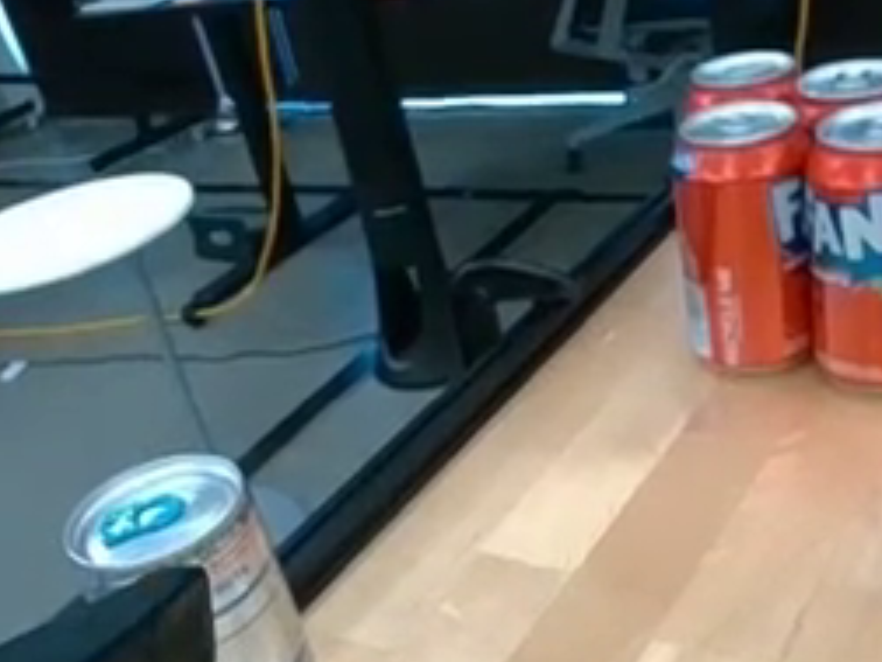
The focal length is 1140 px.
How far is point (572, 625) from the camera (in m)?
0.45
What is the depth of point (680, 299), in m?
0.66
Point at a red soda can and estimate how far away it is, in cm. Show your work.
Location: (740, 78)
Endpoints: (691, 86), (795, 72)
Size in the image = √((795 - 691)² + (86 - 72)²) = 105 px
Real size ≈ 5.3 cm
Distance = focal length · real size / size in the image = 1140 · 5.3 / 105 = 57.5 cm
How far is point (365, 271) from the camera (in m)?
3.28
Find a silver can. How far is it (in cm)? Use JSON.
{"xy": [166, 516], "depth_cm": 31.5}
